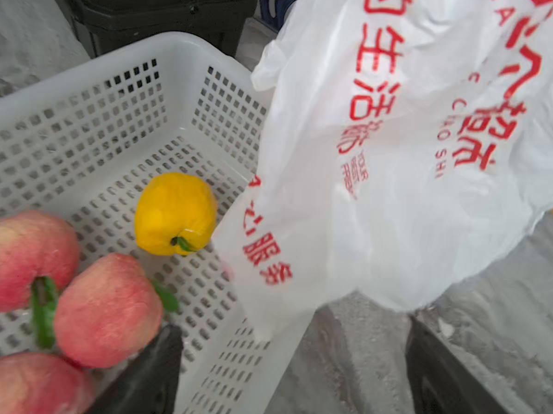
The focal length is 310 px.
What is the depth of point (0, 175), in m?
0.244
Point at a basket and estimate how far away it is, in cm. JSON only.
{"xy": [10, 124], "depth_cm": 22.8}
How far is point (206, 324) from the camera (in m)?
0.287
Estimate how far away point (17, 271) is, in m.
0.215
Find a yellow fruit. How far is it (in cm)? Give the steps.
Location: (175, 213)
Endpoints: (135, 214), (216, 214)
Span in pixels = 216 - 135 = 81 px
Physical span ≈ 6.9 cm
Depth = focal length · physical span / span in pixels = 310 · 6.9 / 81 = 26.4 cm
